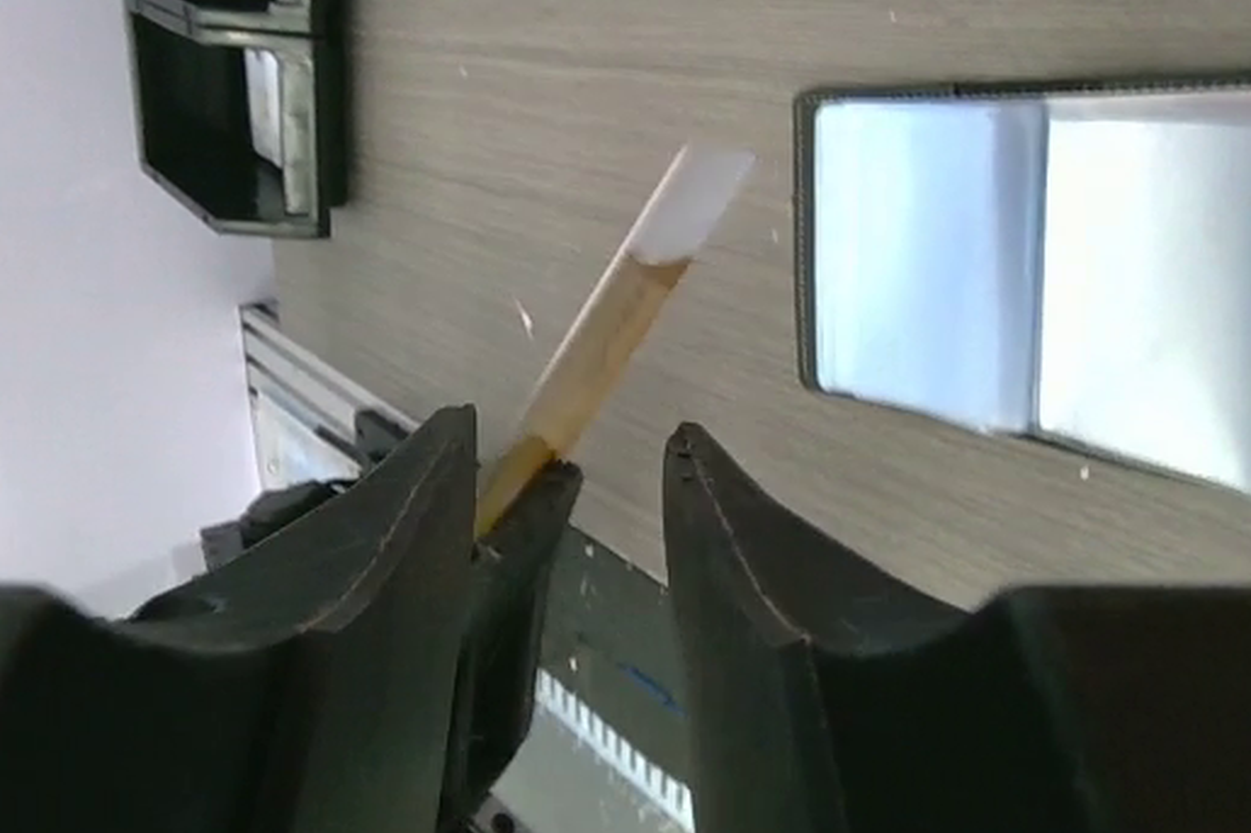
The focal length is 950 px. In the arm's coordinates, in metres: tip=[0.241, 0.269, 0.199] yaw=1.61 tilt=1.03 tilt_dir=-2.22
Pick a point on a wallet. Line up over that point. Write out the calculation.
Wallet: pixel (1101, 268)
Spot straight below the gripper: (1087, 275)
Offset right in the picture ≈ 0.003 m
Offset up in the picture ≈ 0.002 m
Picture right, in the arm's axes = (cos(yaw), sin(yaw)) = (cos(1.61), sin(1.61)) = (-0.039, 0.999)
Picture up, in the arm's axes = (-sin(yaw), cos(yaw)) = (-0.999, -0.039)
Move = offset right × picture right + offset up × picture up = 0.003 × (-0.039, 0.999) + 0.002 × (-0.999, -0.039) = (-0.002, 0.003) m
Goal = tip + move = (0.241, 0.269) + (-0.002, 0.003) = (0.239, 0.272) m
Distance to move = √((-0.002)² + 0.003²) = 0.004 m
Lined up before the move (within 0.02 m)? 0.004 < 0.02, so yes
